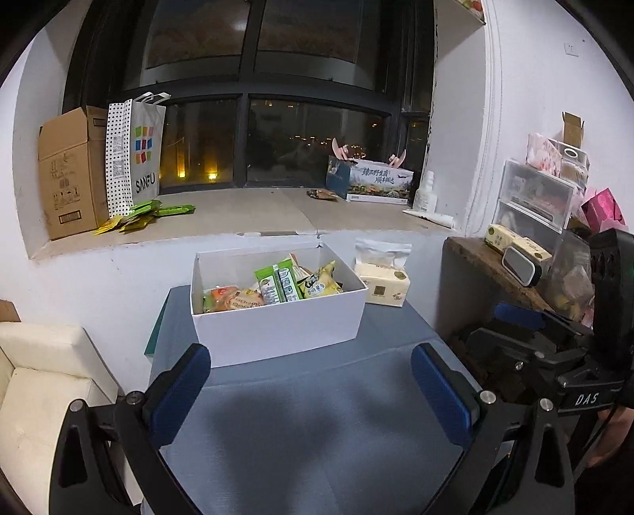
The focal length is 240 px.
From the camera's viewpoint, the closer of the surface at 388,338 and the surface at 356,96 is the surface at 388,338.
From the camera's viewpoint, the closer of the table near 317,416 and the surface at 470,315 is the table near 317,416.
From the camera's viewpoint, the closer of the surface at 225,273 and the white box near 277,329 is the white box near 277,329.
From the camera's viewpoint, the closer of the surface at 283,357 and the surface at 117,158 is the surface at 283,357.
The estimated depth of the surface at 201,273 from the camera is 19 in.
